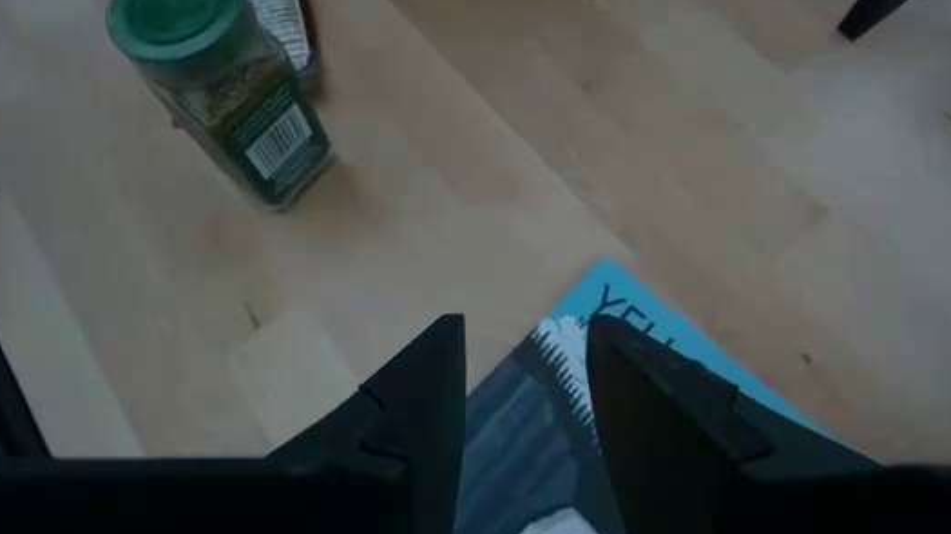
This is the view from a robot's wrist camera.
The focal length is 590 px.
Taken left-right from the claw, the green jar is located 96 mm to the left.
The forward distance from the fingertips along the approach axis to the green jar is 107 mm.
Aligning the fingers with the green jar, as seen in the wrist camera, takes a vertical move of 41 mm up.
